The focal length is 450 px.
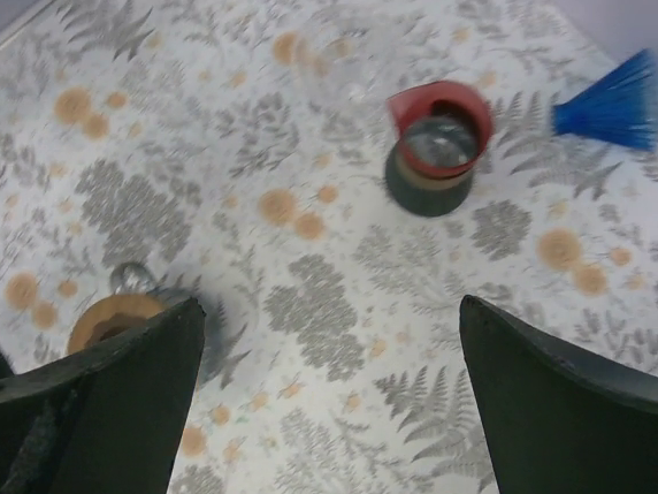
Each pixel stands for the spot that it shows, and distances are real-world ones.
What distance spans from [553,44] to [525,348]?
48.5cm

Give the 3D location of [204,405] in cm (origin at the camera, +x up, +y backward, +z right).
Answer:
(-16.3, -46.1, -12.8)

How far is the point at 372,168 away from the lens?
47.6 cm

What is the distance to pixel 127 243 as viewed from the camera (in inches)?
19.55

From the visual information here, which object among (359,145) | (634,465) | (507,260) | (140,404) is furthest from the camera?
(359,145)

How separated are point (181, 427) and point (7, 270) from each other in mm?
501

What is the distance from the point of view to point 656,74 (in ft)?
1.42

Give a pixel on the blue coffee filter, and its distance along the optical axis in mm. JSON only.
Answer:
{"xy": [612, 104], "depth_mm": 418}

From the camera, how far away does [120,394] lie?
9.1 cm

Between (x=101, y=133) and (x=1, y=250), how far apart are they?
0.18 m

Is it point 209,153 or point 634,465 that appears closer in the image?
point 634,465

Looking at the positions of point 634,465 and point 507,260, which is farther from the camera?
point 507,260

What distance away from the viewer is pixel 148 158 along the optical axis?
50.8cm

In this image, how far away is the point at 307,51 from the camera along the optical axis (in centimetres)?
50.4

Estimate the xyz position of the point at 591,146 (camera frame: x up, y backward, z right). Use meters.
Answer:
(0.102, -0.451, 0.267)

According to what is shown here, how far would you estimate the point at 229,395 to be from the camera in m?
0.46

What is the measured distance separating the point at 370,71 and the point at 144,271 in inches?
12.90

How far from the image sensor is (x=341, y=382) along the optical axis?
17.62 inches
